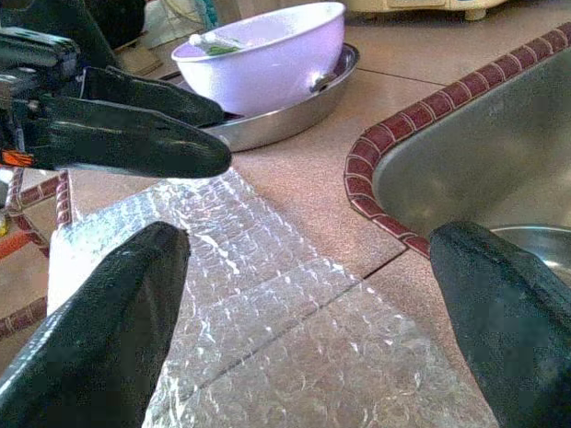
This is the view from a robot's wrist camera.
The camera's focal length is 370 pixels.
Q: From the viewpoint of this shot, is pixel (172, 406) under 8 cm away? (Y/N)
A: N
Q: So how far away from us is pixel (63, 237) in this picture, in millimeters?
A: roughly 252 mm
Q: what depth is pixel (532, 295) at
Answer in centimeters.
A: roughly 6.4 cm
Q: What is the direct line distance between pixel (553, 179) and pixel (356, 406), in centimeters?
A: roughly 34.0 cm
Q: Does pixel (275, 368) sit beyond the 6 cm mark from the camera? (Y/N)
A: Y
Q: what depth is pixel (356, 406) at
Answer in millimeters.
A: roughly 116 mm
